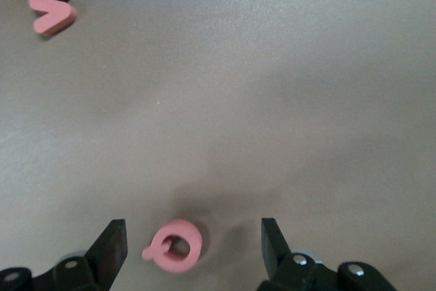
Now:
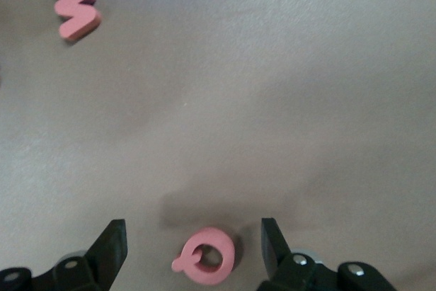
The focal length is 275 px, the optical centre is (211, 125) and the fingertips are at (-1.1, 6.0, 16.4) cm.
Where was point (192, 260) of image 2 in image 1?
[161, 249]
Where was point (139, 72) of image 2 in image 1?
[114, 69]
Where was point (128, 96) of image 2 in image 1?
[103, 93]
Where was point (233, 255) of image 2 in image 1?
[200, 245]
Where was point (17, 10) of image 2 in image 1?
out of view
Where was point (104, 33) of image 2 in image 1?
[79, 30]
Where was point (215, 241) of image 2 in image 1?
[183, 231]
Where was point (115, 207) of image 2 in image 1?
[90, 198]
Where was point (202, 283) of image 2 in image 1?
[171, 271]
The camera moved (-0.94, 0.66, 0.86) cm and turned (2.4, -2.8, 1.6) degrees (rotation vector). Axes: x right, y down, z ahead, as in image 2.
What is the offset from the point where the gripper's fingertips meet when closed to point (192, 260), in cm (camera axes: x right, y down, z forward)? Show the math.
Match in image 1: (161, 249)
Lens distortion: small
Corrected for the turn = (161, 249) rotated by (-2.4, 2.8, -1.6) degrees = (178, 263)
Disparity in x = 178 − 192 = -14 px
Pixels from centre = 178 − 211 = -33 px
Depth = (focal length × move right − pixels from centre × move ahead) / disparity = (275 × (-0.94) − (-33) × 0.86) / (-14) = (-258.5 − (-28.38)) / (-14) = -230.12 / (-14) = 16.4 cm
Right of the camera = (x − centre x) × depth / focal length = (192 − 211) × 16.4 / 275 = -1.1 cm
Down from the camera = (y − centre y) × depth / focal length = (260 − 125) × 16.4 / 275 = 8.1 cm
Offset = (right, down, depth) − fingertips = (-1.1, 8.1, 16.4) − (-1.1, 6.0, 16.4) = (0.0, 2.1, 0.0) cm
Between the fingers? no
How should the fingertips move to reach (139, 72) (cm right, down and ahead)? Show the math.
Match in image 1: (114, 69)
Lens distortion: small
Corrected for the turn = (114, 69) rotated by (-2.4, 2.8, -1.6) degrees = (128, 84)
Disparity in y = 84 − 72 = 12 px
Pixels from centre = 84 − 125 = -41 px
Depth = (focal length × move down − pixels from centre × move ahead) / disparity = (275 × 0.66 − (-41) × 0.86) / 12 = (181.5 − (-35.26)) / 12 = 216.76 / 12 = 18.1 cm
Right of the camera = (x − centre x) × depth / focal length = (139 − 211) × 18.1 / 275 = -4.7 cm
Down from the camera = (y − centre y) × depth / focal length = (72 − 125) × 18.1 / 275 = -3.5 cm
Offset = (right, down, depth) − fingertips = (-4.7, -3.5, 18.1) − (-1.1, 6.0, 16.4) = (-3.6, -9.5, 1.7) cm
Between the fingers? no
